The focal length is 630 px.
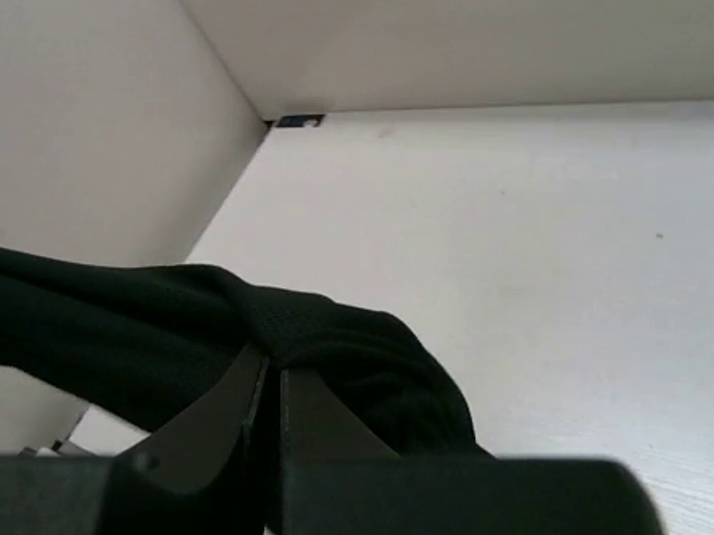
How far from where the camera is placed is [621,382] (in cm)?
64.7

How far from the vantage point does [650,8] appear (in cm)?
73.3

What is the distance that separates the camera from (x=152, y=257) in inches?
42.76

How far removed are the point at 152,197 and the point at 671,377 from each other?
824mm

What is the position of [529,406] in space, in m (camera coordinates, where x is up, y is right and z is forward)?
(-0.145, 0.178, 0.669)

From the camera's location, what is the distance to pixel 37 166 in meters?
0.90

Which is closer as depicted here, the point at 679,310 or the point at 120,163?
the point at 679,310

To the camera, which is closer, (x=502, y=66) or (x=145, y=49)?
(x=502, y=66)

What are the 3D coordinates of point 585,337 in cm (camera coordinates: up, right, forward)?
(-7.5, 24.3, 69.0)

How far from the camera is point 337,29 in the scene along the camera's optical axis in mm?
962

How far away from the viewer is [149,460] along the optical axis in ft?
0.23

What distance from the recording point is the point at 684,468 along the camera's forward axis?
581mm

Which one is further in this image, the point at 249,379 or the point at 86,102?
the point at 86,102

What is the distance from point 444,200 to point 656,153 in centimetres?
26.8

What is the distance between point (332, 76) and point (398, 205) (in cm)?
28.6

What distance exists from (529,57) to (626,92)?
132 mm

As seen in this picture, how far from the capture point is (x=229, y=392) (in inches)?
3.92
